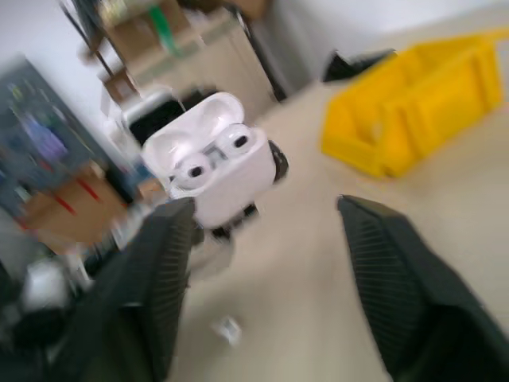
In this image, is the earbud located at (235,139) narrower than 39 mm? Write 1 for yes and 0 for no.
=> 1
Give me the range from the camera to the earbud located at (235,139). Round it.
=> I'd say 0.17 m.
